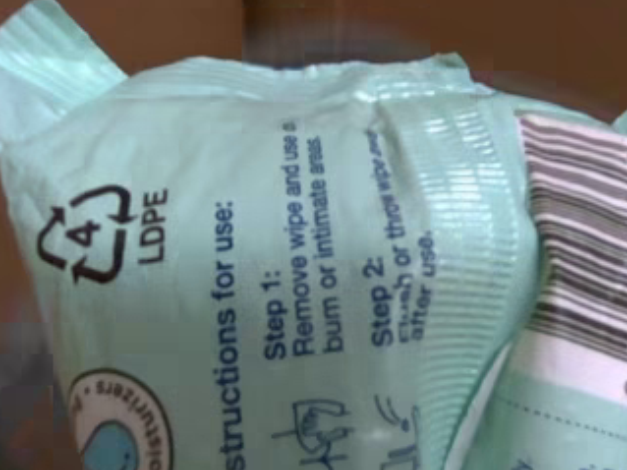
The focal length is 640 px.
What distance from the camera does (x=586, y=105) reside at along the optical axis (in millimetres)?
472

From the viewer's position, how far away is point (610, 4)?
1.364 feet

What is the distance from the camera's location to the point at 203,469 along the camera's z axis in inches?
2.55

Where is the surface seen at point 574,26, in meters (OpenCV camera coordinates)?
(0.186, -0.148, 0.439)

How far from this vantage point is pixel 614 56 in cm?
43.8

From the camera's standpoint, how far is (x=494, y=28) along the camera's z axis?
1.551 feet

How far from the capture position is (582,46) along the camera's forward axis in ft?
1.459

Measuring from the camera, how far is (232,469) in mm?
65

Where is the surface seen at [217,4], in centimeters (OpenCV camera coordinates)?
(-8.9, -21.6, 60.9)

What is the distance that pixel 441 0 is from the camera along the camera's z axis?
1.576 ft

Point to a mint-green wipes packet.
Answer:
(331, 335)
